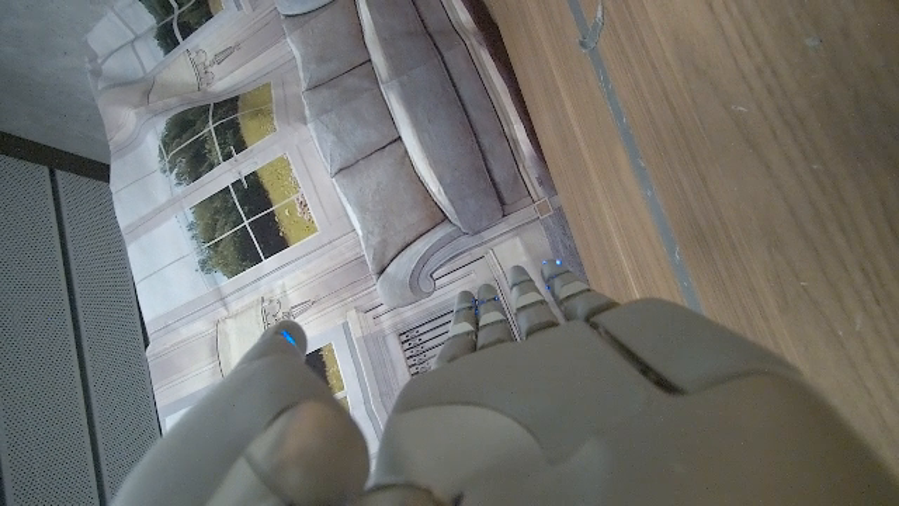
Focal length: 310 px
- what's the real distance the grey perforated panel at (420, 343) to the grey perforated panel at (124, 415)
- About 126 centimeters.
